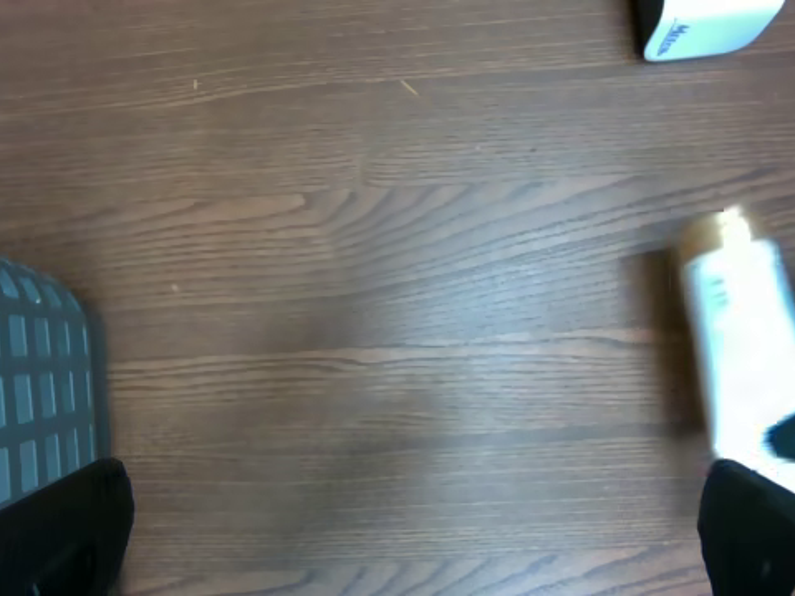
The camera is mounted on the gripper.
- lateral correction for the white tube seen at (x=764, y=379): 22.0 cm right.
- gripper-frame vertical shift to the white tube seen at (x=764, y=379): 11.7 cm down.
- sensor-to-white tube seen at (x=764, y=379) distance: 32.9 cm.
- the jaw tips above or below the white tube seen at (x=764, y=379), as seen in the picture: Below.
